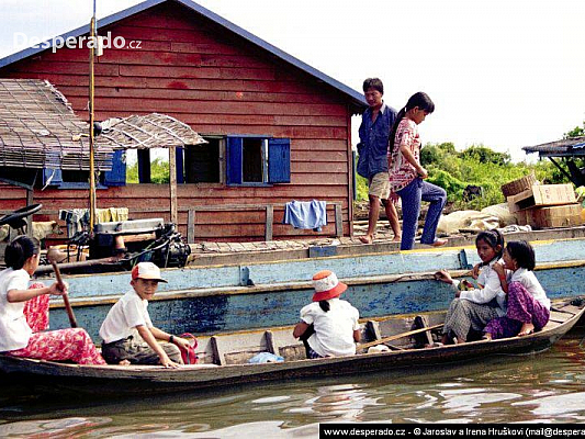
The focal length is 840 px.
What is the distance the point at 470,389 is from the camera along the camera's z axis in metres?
7.33

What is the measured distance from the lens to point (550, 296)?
9647mm

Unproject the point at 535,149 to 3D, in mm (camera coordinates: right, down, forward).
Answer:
(6328, -1818, 21906)

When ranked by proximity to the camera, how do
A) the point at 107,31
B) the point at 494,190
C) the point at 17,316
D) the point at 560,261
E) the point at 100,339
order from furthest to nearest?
1. the point at 494,190
2. the point at 107,31
3. the point at 560,261
4. the point at 100,339
5. the point at 17,316

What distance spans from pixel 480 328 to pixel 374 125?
121 inches

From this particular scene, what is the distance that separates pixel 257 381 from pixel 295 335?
0.55 m

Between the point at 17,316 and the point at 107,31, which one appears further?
the point at 107,31

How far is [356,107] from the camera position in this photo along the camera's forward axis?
16.0m

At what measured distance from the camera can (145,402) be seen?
7159 millimetres

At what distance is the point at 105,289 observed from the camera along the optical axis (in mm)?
8214

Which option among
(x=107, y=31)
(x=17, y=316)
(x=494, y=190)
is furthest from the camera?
(x=494, y=190)

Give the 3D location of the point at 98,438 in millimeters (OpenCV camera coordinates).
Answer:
(-1421, 1602, 6119)

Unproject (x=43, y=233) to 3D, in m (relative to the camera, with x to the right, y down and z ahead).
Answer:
(-3.97, 0.22, 13.33)

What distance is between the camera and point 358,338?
7.79 metres

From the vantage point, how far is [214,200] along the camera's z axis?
1521 cm

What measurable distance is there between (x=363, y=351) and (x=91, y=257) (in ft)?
10.0

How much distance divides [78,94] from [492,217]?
7.56 meters

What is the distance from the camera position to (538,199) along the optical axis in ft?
38.6

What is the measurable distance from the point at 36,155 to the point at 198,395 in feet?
10.7

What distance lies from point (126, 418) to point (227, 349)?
179 centimetres

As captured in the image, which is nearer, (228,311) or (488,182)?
(228,311)

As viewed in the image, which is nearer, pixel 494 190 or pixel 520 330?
pixel 520 330

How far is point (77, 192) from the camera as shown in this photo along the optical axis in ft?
47.2
